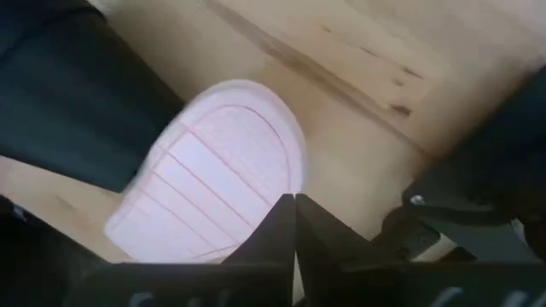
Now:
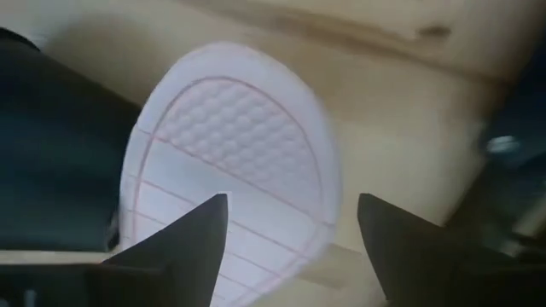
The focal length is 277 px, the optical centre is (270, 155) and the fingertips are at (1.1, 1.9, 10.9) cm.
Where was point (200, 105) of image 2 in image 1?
[227, 118]
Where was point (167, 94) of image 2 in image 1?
[205, 107]
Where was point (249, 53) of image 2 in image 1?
[267, 95]
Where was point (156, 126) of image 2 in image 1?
[192, 124]
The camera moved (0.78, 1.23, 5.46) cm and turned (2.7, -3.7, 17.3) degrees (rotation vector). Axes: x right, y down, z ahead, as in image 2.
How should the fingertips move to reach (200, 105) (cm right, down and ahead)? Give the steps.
In image 1: (227, 118)
Lens distortion: small
Without the rotation = (227, 118) rotated by (-2.7, 3.7, -17.3) degrees = (238, 143)
Shift in x = 238 − 200 = 38 px
Pixels from centre = 238 − 270 = -32 px
Depth = (focal length × move right − pixels from centre × move ahead) / shift = (277 × 0.78 − (-32) × 5.46) / 38 = (216.06 − (-174.72)) / 38 = 390.78 / 38 = 10.3 cm
Right of the camera = (x − centre x) × depth / focal length = (200 − 270) × 10.3 / 277 = -2.6 cm
Down from the camera = (y − centre y) × depth / focal length = (105 − 155) × 10.3 / 277 = -1.9 cm
From the fingertips = (right, down, depth) − fingertips = (-2.6, -1.9, 10.3) − (1.1, 1.9, 10.9) = (-3.7, -3.8, -0.6) cm
Between the fingers? no
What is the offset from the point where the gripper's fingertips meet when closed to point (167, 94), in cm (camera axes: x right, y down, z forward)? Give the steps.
In image 1: (205, 107)
Lens distortion: small
Without the rotation = (205, 107) rotated by (-2.7, 3.7, -17.3) degrees = (215, 139)
Shift in x = 215 − 167 = 48 px
Pixels from centre = 215 − 270 = -55 px
Depth = (focal length × move right − pixels from centre × move ahead) / shift = (277 × 0.78 − (-55) × 5.46) / 48 = (216.06 − (-300.3)) / 48 = 516.36 / 48 = 10.8 cm
Right of the camera = (x − centre x) × depth / focal length = (167 − 270) × 10.8 / 277 = -4.0 cm
Down from the camera = (y − centre y) × depth / focal length = (94 − 155) × 10.8 / 277 = -2.4 cm
From the fingertips = (right, down, depth) − fingertips = (-4.0, -2.4, 10.8) − (1.1, 1.9, 10.9) = (-5.1, -4.3, -0.1) cm
Between the fingers? no
